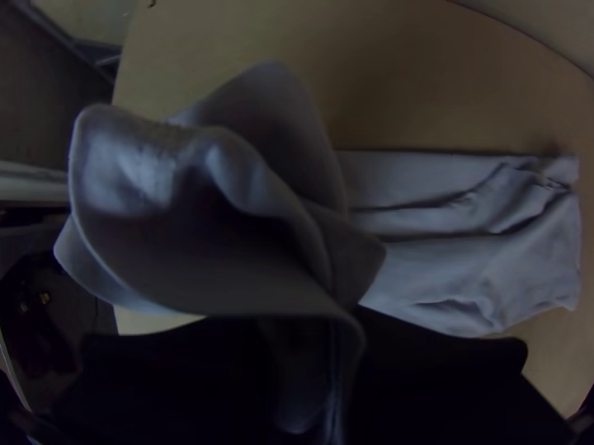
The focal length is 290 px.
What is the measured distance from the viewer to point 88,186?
0.07 meters

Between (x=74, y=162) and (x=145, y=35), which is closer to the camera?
(x=74, y=162)

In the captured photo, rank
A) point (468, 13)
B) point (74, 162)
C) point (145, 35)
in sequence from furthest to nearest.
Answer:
point (468, 13)
point (145, 35)
point (74, 162)

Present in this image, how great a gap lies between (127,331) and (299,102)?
27.4cm

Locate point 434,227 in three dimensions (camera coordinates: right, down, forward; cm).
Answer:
(12.6, 0.5, 24.1)

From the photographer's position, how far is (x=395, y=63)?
247mm

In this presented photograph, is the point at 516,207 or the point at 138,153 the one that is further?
the point at 516,207

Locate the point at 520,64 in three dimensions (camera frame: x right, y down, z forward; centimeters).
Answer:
(31.3, -22.6, 26.1)

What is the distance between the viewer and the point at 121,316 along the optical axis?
0.782 feet

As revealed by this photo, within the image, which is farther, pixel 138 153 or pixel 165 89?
pixel 165 89

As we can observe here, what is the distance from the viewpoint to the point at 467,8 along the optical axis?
255 mm

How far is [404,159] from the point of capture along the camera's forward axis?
0.25 meters

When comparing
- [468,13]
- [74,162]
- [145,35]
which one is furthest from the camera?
[468,13]

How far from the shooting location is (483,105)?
0.26 meters

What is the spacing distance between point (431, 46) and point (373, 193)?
0.19 meters

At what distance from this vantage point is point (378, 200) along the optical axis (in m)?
0.24

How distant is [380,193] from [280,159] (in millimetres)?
170

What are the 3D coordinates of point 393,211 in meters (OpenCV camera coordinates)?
(0.086, -0.010, 0.245)

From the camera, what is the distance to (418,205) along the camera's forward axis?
0.25 m

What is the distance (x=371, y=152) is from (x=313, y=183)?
0.17m

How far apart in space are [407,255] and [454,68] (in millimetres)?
221

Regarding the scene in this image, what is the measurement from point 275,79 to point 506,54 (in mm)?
384

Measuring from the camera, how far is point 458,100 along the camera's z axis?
25.3 centimetres
